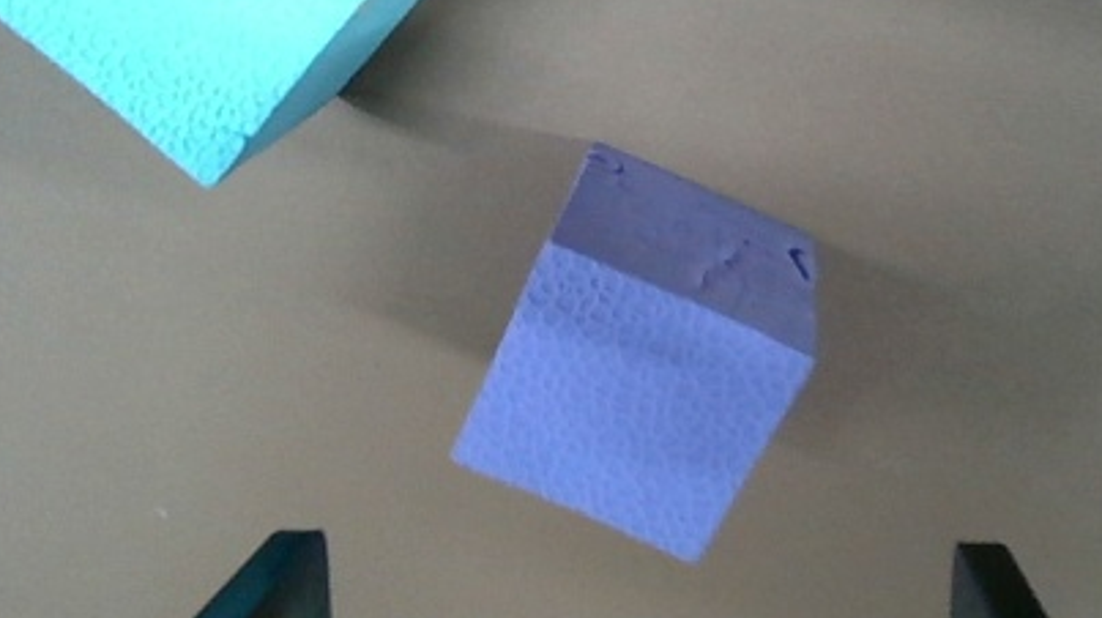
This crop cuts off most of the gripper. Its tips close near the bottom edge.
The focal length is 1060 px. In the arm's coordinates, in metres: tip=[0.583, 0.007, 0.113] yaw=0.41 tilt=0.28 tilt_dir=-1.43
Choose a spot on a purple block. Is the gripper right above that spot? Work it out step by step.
Purple block: at (654, 359)
Going straight down, the gripper lands at: (678, 400)
Gap right in the picture ≈ -0.005 m
Gap up in the picture ≈ 0.010 m
Picture right, in the arm's axes = (cos(yaw), sin(yaw)) = (cos(0.41), sin(0.41)) = (0.917, 0.399)
Picture up, in the arm's axes = (-sin(yaw), cos(yaw)) = (-0.399, 0.917)
Move = gap right × picture right + gap up × picture up = -0.005 × (0.917, 0.399) + 0.010 × (-0.399, 0.917) = (-0.009, 0.007) m
Target = tip + move = (0.583, 0.007) + (-0.009, 0.007) = (0.574, 0.014) m
Distance to move = √((-0.009)² + 0.007²) = 0.011 m
Lined up (within 0.02 m)? 0.011 < 0.02, so yes
